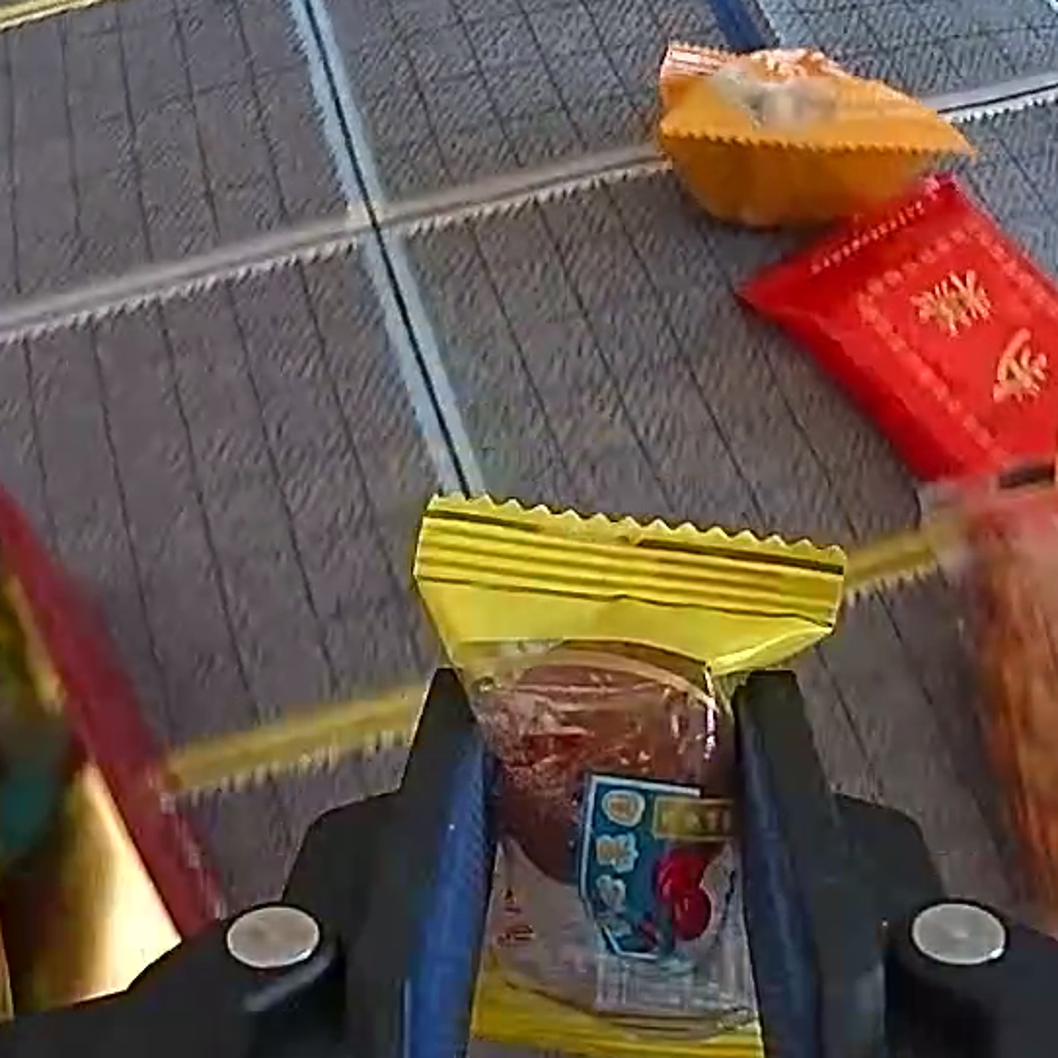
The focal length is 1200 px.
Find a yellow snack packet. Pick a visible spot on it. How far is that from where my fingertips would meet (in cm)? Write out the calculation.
Where the fingertips would meet: at (616, 717), depth: about 13.1 cm
Yellow snack packet: at (772, 137), depth: about 23.0 cm
Ahead = object depth - fingertip depth = 23.0 - 13.1 = 9.9 cm
Right of the fingertips: about 3.1 cm
Down from the fingertips: about -8.7 cm
Distance = sqrt(ahead^2 + right^2 + down^2) = sqrt(9.9^2 + 3.1^2 + (-8.7)^2) = 13.5 cm
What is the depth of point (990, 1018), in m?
0.065
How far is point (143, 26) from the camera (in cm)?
29.3
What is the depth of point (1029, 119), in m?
0.295
